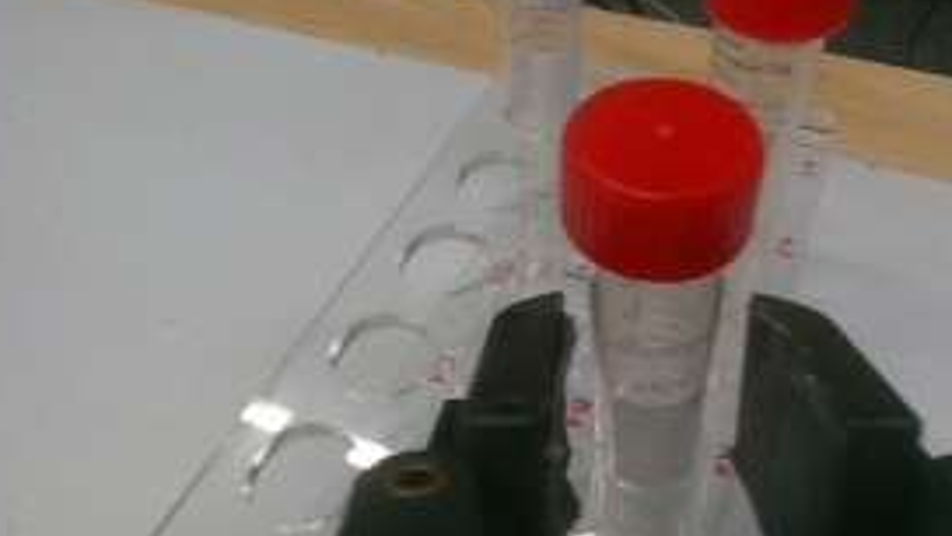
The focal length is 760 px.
What's the actual width across the red cap at (659, 145)? (in cm)
Around 1.9 cm, I'd say.

